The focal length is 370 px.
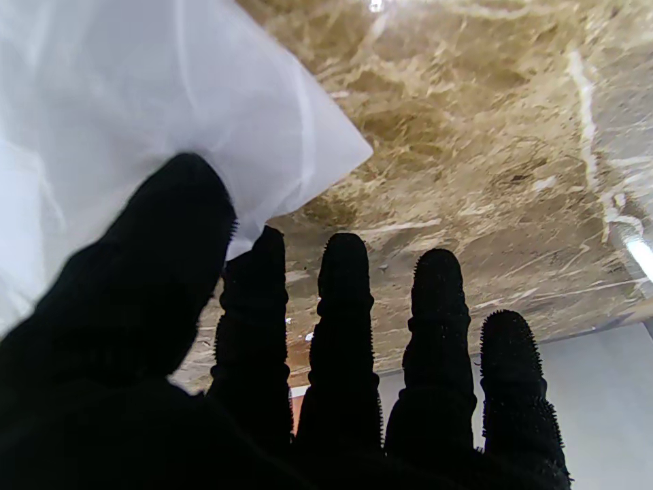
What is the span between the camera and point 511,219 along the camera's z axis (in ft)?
0.58

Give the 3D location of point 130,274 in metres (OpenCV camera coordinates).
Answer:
(-0.033, 0.005, 0.062)

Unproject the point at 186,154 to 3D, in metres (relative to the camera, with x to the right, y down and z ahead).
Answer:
(-0.037, -0.024, 0.099)

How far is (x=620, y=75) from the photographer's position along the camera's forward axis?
0.11m

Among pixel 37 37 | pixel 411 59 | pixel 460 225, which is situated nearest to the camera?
pixel 37 37

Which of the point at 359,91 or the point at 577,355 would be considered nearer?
the point at 359,91

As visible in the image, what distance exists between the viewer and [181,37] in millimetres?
78

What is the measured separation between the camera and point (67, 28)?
0.244 ft

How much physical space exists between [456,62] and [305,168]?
0.05m

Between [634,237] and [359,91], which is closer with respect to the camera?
[359,91]

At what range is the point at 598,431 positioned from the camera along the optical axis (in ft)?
1.56

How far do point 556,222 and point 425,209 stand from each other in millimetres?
85

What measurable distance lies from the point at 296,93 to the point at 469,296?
20.9 cm

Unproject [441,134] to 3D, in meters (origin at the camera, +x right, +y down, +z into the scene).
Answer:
(0.037, -0.035, 0.119)

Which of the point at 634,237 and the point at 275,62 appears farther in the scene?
the point at 634,237

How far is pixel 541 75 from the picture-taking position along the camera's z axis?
0.350ft

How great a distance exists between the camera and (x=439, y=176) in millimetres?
137

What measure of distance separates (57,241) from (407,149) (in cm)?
11.8

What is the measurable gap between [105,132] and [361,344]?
9.5 centimetres

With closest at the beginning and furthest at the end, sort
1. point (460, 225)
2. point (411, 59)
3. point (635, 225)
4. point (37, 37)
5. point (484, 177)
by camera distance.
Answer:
point (37, 37) → point (411, 59) → point (484, 177) → point (460, 225) → point (635, 225)

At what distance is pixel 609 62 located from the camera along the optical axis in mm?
107

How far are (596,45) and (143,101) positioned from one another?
12.0 cm

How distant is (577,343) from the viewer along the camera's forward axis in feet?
1.77
